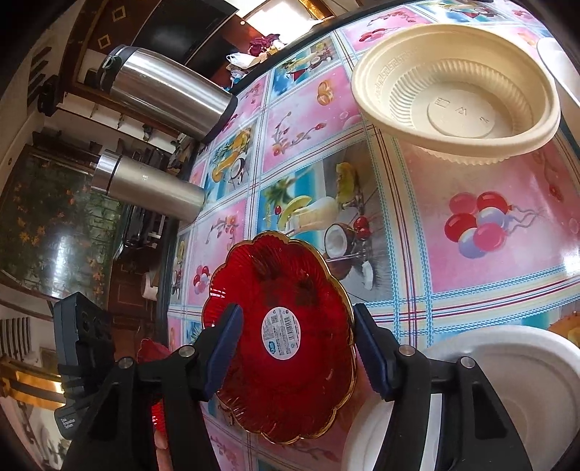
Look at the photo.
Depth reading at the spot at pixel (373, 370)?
0.074m

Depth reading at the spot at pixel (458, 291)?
0.096m

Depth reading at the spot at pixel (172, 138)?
2.392m

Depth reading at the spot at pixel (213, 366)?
0.071m

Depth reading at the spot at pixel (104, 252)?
2.145m

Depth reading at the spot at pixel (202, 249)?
0.287m

